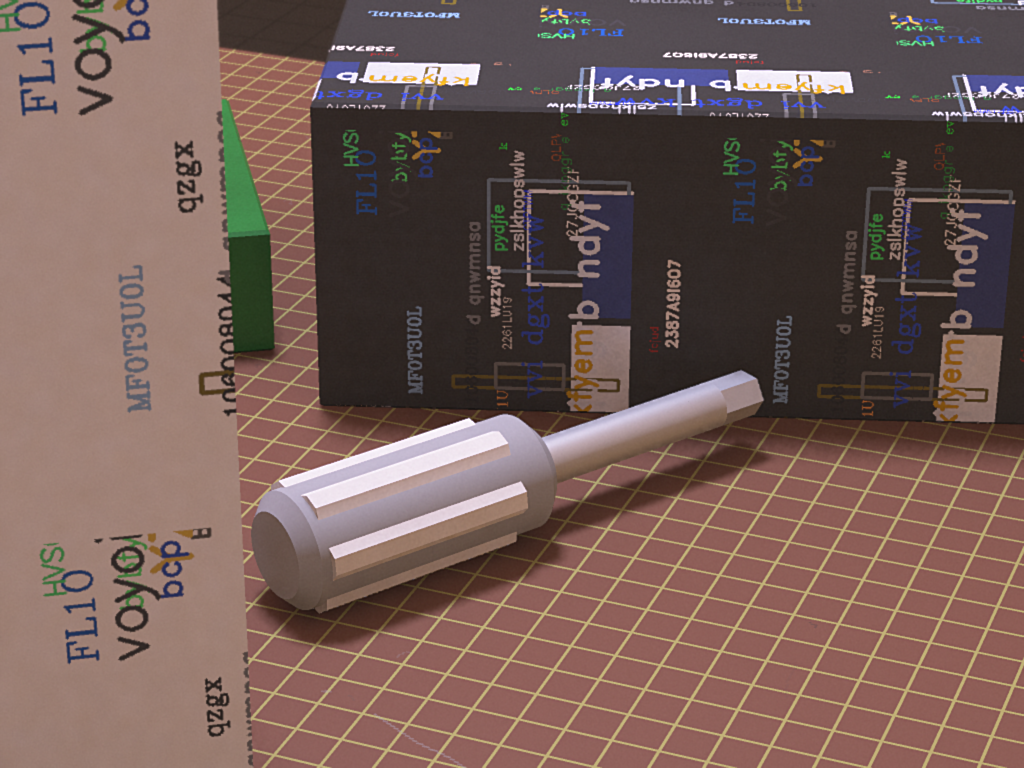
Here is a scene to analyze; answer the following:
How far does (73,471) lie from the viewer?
1.164 ft

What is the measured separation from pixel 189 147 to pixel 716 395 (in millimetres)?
206

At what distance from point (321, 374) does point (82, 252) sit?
0.690ft

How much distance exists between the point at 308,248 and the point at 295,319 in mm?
40

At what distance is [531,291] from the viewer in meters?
0.54

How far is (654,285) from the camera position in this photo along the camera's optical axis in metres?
0.54

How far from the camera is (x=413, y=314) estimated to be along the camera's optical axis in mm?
543

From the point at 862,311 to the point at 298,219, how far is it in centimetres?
16.4

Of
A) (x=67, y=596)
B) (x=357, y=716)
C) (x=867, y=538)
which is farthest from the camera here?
(x=867, y=538)

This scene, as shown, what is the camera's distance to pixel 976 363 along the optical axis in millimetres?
541

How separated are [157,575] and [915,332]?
221 millimetres

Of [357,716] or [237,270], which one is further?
[237,270]

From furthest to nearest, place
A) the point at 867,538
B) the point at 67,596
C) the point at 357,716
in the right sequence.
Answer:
the point at 867,538 > the point at 357,716 > the point at 67,596

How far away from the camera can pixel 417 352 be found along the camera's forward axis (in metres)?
0.55

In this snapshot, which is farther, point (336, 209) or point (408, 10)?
point (408, 10)

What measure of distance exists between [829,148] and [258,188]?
0.19m

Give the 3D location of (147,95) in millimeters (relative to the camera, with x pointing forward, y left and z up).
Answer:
(334, 46, 36)

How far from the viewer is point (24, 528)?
14.05 inches

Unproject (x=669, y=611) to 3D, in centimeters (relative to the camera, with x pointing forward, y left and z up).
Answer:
(48.1, -2.9, -4.1)

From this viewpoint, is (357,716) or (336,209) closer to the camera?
(357,716)

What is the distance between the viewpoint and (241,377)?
22.30 inches

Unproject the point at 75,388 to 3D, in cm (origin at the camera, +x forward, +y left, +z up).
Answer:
(34.9, 5.7, -0.1)

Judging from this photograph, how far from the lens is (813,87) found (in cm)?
53.3
